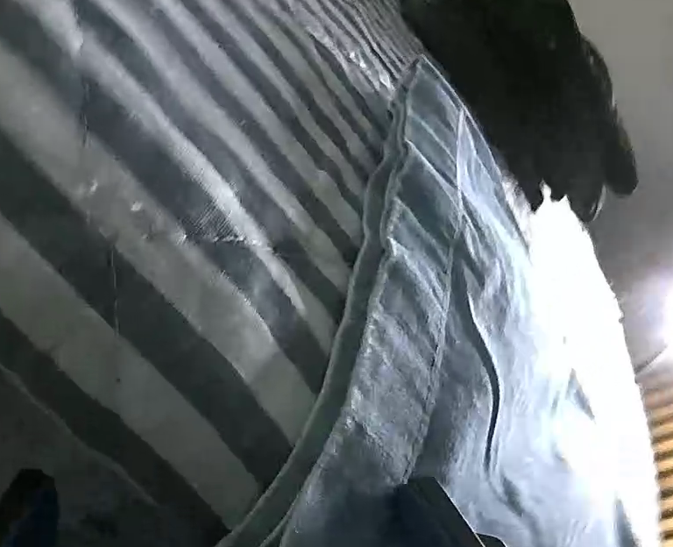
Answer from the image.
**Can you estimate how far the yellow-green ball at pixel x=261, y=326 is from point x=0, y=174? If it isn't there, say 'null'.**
null

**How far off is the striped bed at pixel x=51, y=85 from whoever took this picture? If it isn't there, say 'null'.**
8.7 cm

